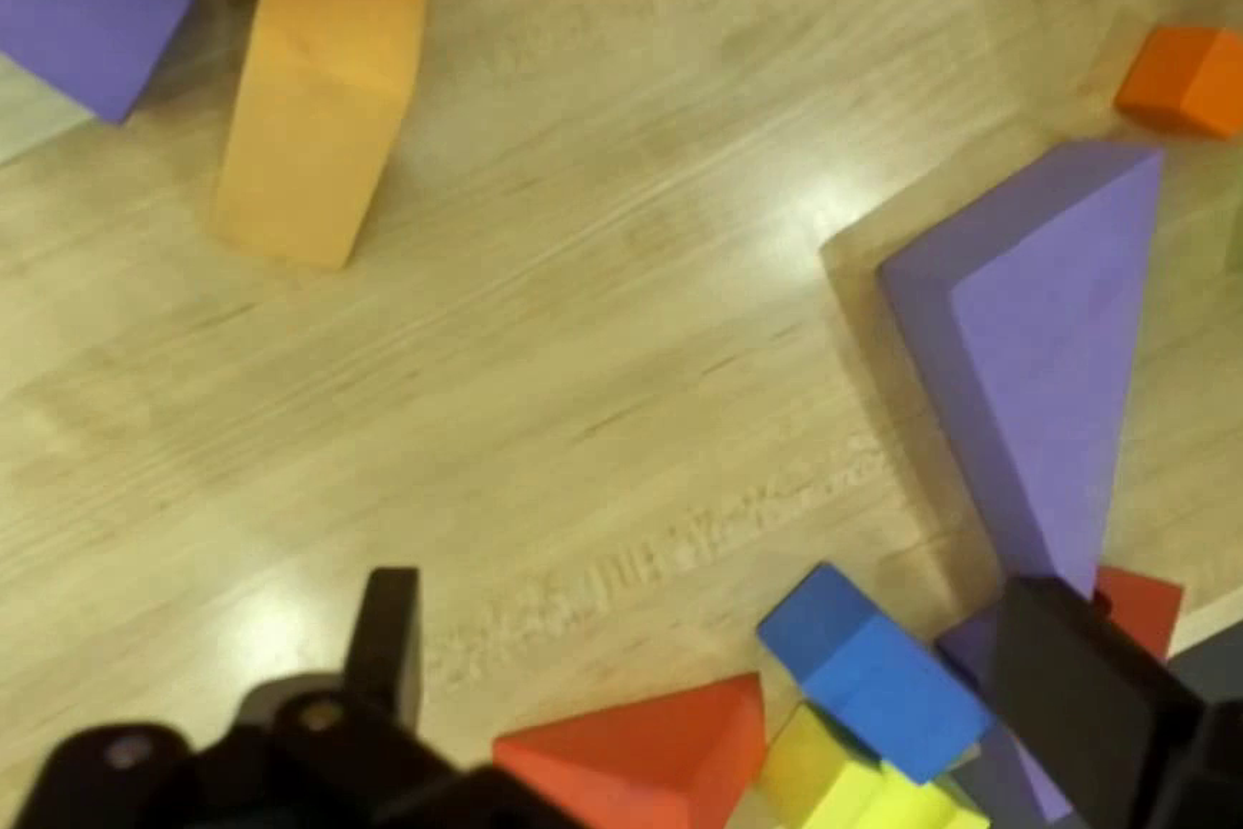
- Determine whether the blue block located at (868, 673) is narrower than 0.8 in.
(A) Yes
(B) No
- (B) No
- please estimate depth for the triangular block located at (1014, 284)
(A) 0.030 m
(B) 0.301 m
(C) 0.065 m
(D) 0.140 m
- (B) 0.301 m
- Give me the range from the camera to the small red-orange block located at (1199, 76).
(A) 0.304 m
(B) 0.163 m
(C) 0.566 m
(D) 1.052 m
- (A) 0.304 m
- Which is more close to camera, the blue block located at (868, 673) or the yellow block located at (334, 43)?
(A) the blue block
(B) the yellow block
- (B) the yellow block
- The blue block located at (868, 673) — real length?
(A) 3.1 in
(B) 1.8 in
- (A) 3.1 in
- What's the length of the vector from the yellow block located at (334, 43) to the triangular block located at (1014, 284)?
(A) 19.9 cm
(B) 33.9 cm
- (A) 19.9 cm
